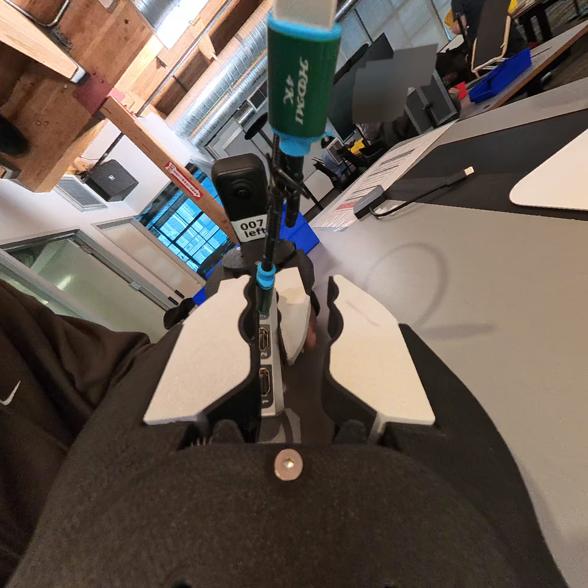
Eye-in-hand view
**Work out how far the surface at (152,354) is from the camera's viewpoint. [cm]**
8.0 centimeters, roughly.

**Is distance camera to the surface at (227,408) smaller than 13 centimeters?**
Yes.

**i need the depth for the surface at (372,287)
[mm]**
The surface at (372,287) sits about 268 millimeters away.

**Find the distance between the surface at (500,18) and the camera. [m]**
The camera is 1.787 meters from the surface at (500,18).

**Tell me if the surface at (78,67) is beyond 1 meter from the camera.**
Yes.

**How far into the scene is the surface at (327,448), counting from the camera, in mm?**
About 53 millimeters.

